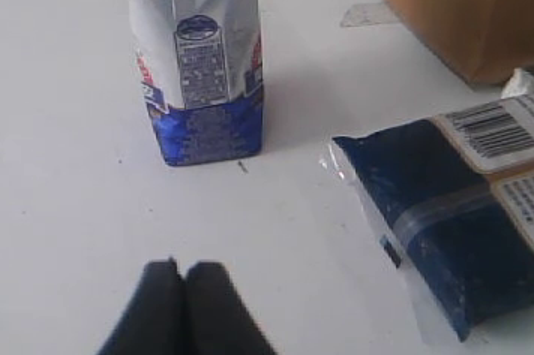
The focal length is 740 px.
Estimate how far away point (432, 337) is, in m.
0.256
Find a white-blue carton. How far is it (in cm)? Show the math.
Pixel: (197, 39)
Endpoints: (134, 42), (260, 29)
Span in the image = √((260 - 134)² + (42 - 29)²) = 127 px
Physical span ≈ 5.0 cm
Distance from the camera = focal length · physical span / span in the image = 740 · 5.0 / 127 = 29.1 cm
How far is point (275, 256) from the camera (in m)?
0.288
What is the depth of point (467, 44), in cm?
33.7
